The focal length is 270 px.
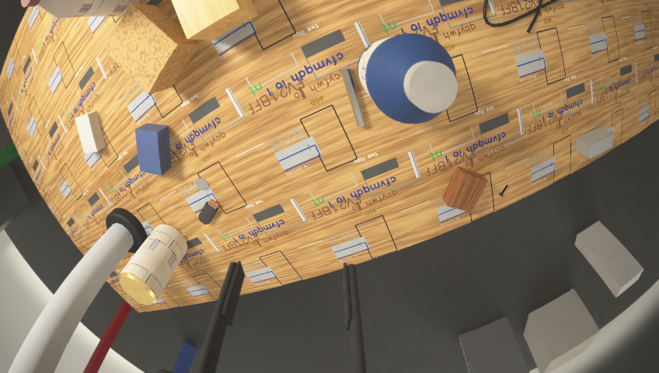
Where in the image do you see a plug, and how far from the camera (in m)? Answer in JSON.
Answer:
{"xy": [208, 211], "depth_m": 0.348}

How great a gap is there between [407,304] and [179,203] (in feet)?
4.874

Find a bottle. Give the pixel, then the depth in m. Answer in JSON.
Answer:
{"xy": [417, 82], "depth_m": 0.135}

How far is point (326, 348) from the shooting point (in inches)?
69.40

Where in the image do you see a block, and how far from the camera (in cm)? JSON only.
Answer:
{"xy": [212, 16], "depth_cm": 18.7}

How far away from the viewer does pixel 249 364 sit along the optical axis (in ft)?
6.654

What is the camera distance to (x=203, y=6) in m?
0.182

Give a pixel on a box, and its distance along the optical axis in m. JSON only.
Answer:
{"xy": [150, 47], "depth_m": 0.206}

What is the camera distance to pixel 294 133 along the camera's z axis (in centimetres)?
30.0

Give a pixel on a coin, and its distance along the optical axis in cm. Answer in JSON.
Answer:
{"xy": [202, 184], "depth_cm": 33.4}

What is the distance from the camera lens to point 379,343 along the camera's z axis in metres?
1.717

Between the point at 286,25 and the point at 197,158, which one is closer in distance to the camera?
the point at 286,25

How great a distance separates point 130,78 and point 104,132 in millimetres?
106

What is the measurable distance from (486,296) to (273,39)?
73.14 inches

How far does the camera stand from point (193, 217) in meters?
0.365

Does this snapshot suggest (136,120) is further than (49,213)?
No

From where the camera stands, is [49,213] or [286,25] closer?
[286,25]

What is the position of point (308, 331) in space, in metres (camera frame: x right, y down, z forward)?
(-0.146, 0.993, 1.641)

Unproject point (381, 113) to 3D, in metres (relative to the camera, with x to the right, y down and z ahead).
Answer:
(0.058, -0.082, 0.286)

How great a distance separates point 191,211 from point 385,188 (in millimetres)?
280

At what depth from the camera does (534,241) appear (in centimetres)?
122.9

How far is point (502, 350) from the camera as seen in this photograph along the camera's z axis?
1.394 meters
